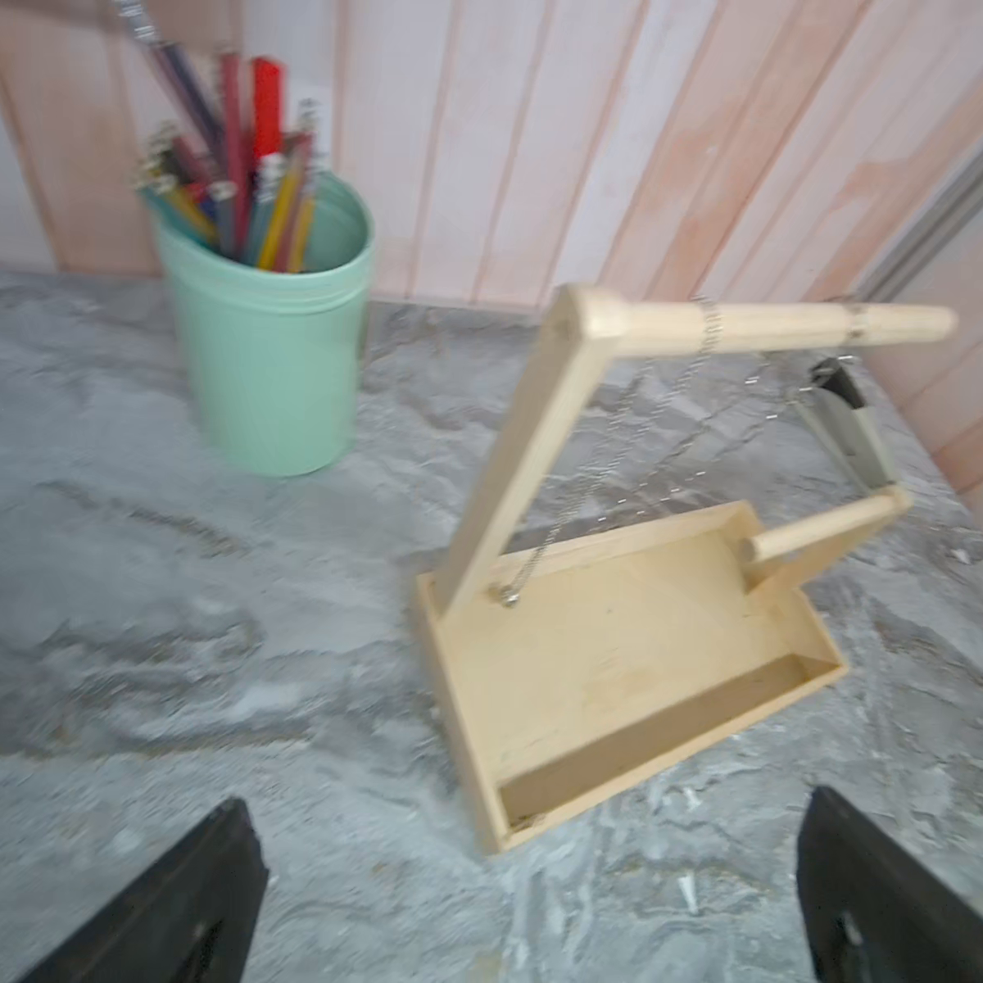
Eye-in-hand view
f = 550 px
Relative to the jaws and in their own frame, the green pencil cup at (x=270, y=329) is 13 centimeters to the left, 4 centimeters up and 22 centimeters forward.
